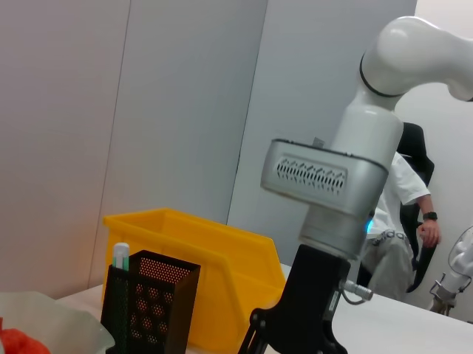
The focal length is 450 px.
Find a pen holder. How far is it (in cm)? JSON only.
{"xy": [148, 302], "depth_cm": 42.8}
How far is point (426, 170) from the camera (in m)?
2.368
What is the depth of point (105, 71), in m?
0.590
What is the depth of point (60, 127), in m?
0.541
